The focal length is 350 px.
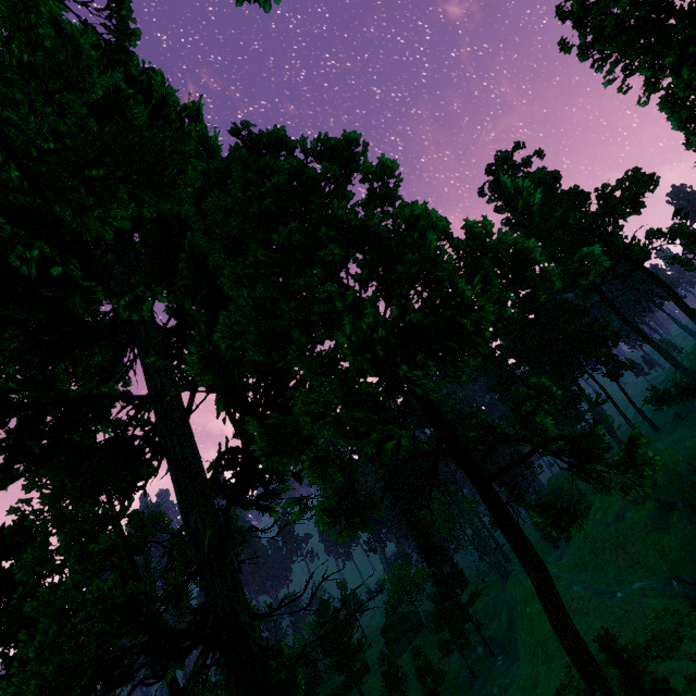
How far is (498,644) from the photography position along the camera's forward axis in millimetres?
41469

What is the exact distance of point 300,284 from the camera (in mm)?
7641

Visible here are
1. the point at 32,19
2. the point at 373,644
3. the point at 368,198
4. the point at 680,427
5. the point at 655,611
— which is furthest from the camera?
the point at 373,644

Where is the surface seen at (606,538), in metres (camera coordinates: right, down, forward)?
(25.95, 19.18, 34.97)

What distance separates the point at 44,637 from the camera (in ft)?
42.0

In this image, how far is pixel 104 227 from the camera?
6.95m

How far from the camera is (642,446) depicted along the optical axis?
8.08 meters

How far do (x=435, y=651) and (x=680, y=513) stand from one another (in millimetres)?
36008

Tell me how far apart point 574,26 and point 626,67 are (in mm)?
3735

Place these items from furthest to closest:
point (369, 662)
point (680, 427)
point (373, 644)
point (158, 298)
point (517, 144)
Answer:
point (373, 644)
point (369, 662)
point (680, 427)
point (517, 144)
point (158, 298)

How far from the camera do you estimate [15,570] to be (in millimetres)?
15461

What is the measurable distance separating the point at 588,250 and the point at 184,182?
8032mm

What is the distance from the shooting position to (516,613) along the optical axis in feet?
127

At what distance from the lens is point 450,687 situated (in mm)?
39531

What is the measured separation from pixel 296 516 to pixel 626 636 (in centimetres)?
3293

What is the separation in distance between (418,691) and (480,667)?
8.51 metres

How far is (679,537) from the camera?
29203 millimetres

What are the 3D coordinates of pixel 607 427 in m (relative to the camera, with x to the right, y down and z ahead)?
(30.91, 9.52, 41.47)

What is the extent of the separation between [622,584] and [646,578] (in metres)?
1.97

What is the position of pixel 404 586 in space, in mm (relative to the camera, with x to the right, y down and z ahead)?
(8248, 35154, 51250)

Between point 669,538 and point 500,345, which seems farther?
point 500,345

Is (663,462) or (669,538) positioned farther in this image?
(663,462)

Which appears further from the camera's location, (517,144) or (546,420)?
(517,144)
